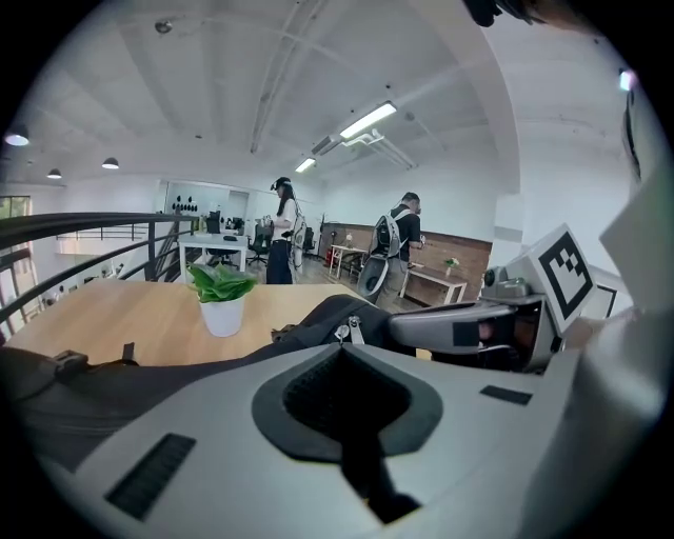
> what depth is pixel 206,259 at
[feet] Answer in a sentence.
I'd estimate 8.8 feet.
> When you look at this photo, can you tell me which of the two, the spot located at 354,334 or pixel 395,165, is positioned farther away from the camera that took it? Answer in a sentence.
It's pixel 395,165.
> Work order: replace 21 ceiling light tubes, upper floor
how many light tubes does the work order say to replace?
21 tubes
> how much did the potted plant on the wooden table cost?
Can't tell from a photo
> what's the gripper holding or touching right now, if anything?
Can't tell for sure; dark fabric is up against it
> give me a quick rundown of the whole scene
Fisheye view of a bright room with white walls and ceiling lights. A wooden table with a green plant in a white pot is up front, next to a dark metal railing. Two people wearing packs stand further back near some white tables and office chairs.
